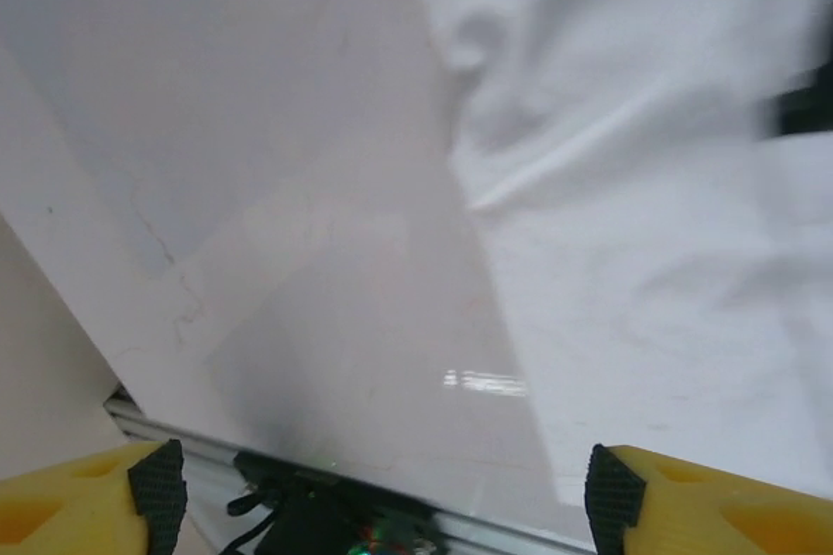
Q: offset fingertips→the white cloth at <664, 145>, gripper frame, all three axes
Options: 8 cm to the left, 3 cm down and 10 cm forward | 8 cm to the right, 3 cm up and 10 cm forward | 8 cm to the right, 3 cm down and 10 cm forward | 8 cm to the left, 3 cm up and 10 cm forward
A: 8 cm to the right, 3 cm up and 10 cm forward
